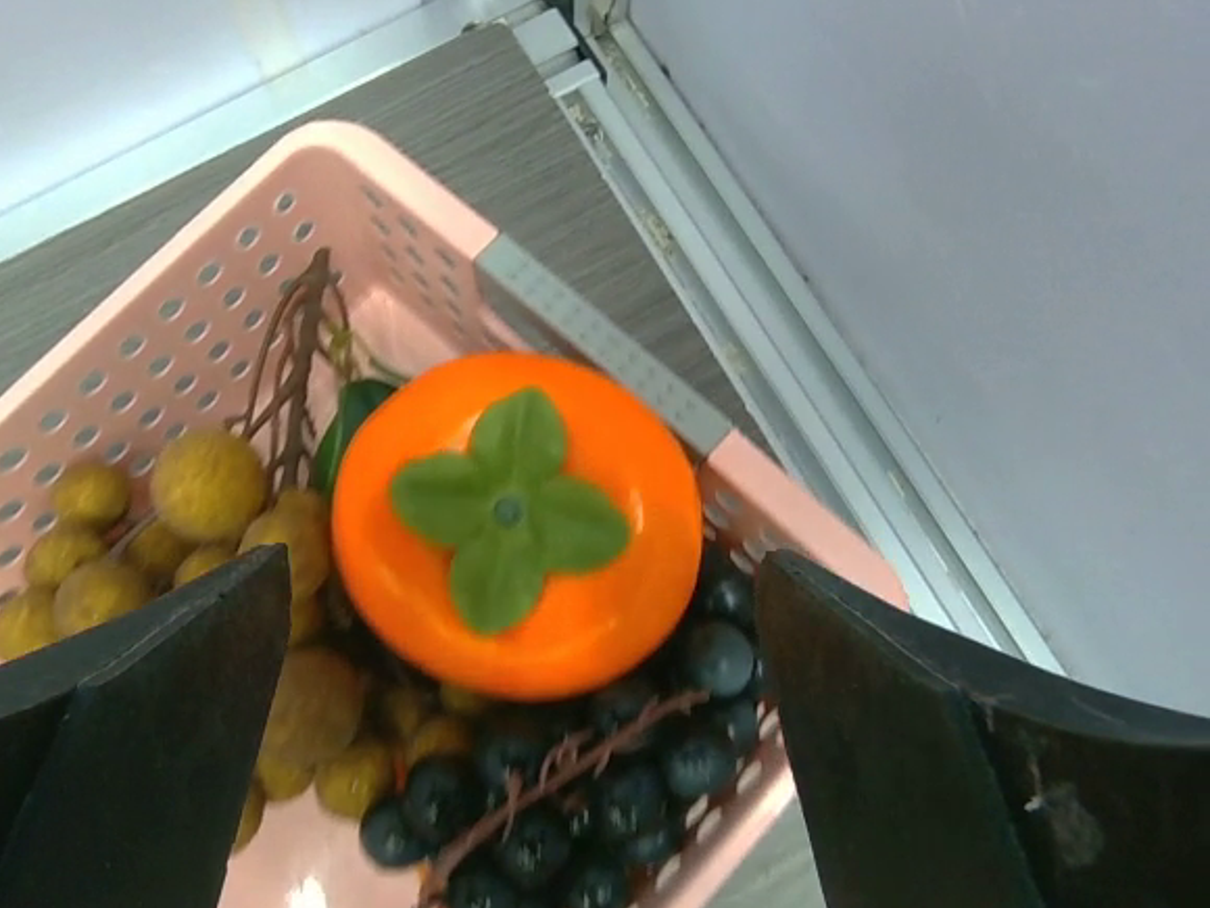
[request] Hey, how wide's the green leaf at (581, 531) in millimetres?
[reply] ~18 mm
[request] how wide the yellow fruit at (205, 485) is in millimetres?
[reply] ~26 mm
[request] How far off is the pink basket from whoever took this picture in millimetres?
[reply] ~243 mm
